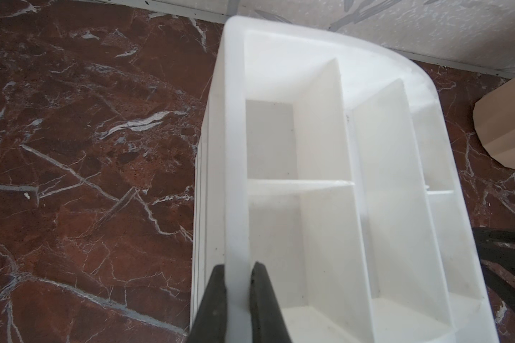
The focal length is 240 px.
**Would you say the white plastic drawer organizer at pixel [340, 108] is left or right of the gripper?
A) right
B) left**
A)

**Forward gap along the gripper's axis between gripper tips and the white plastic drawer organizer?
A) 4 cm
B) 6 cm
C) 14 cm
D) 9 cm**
B)

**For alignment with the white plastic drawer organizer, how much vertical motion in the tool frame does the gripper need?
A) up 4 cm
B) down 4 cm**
A)

